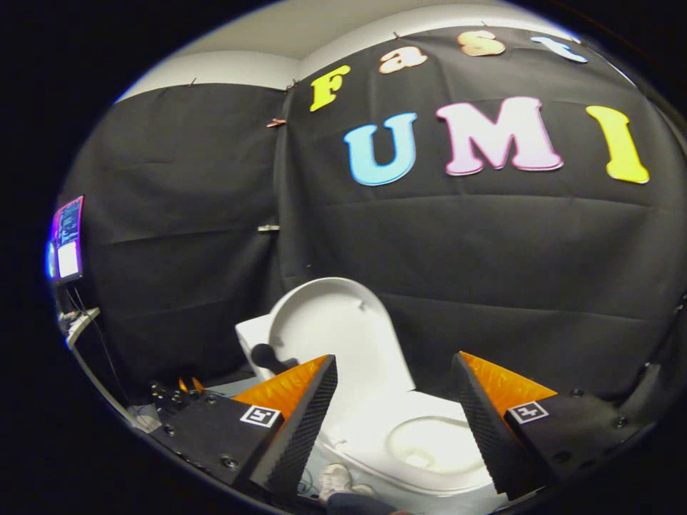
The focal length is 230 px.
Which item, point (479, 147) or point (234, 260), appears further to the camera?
point (234, 260)

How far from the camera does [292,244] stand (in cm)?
130.4

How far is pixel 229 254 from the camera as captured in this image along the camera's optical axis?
44.15 inches

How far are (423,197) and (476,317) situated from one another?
1.637 feet

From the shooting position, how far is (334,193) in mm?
1049

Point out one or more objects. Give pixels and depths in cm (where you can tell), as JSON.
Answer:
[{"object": "small lit screen", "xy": [67, 239]}, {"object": "toilet lid", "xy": [338, 336], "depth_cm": 49.2}, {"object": "white toilet", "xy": [424, 447]}, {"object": "shoe", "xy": [335, 481]}]

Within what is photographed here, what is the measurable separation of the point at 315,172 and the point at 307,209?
8.92 inches

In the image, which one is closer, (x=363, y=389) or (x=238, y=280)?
(x=363, y=389)

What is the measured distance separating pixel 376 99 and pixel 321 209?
67.0 centimetres

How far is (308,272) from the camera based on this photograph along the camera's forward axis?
1262 millimetres

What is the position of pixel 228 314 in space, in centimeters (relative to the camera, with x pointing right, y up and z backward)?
(-62.6, -32.7, -111.1)

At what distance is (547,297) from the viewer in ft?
1.55

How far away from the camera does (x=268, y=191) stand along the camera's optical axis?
1.29 metres

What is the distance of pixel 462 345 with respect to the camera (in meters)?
0.68

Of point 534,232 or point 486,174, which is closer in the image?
point 534,232

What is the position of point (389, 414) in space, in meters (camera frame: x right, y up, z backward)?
(0.083, -0.421, -0.425)

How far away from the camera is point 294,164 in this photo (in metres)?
1.28

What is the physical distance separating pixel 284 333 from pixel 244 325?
0.385 feet
